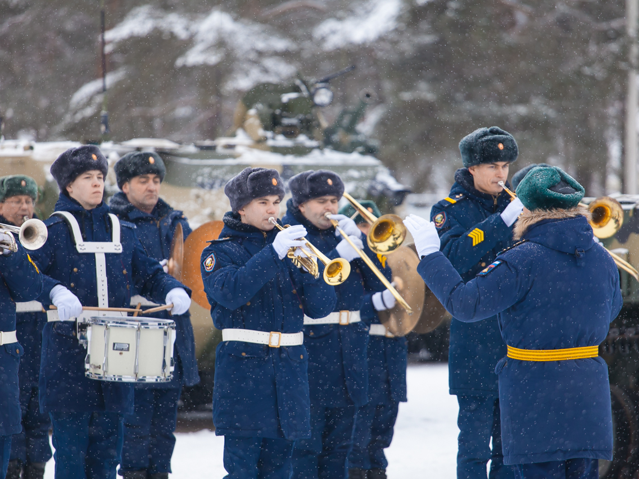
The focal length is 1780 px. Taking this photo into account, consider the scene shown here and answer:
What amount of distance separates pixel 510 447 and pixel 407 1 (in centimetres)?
3977

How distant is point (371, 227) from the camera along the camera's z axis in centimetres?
1099

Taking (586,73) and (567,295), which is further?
(586,73)

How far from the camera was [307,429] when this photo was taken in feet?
28.5

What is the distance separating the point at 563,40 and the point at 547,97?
156 centimetres

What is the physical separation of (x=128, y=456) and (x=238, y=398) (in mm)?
2780

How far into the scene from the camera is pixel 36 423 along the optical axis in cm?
1187

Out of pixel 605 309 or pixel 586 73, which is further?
pixel 586 73

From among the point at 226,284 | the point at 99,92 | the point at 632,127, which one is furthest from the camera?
the point at 99,92

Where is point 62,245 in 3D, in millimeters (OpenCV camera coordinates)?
(-1387, 33, 9613)

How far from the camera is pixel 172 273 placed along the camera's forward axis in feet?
40.3

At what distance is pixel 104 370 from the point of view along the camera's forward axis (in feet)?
29.4

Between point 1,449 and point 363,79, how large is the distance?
144 ft

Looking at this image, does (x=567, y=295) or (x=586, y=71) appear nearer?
(x=567, y=295)

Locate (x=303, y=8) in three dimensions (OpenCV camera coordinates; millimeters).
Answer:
(-481, -6810, 52564)

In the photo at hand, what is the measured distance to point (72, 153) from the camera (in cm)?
984

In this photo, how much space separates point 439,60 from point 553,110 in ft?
11.5

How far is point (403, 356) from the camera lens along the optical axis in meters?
12.2

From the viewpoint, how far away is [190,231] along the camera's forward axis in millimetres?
12776

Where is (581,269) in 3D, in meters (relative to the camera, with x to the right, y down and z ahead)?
(1.09, 0.12, 7.42)

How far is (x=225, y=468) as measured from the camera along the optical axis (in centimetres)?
858

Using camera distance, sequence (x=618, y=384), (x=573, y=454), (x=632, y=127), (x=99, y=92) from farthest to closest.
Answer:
1. (x=99, y=92)
2. (x=632, y=127)
3. (x=618, y=384)
4. (x=573, y=454)

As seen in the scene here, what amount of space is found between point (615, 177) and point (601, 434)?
5356 centimetres
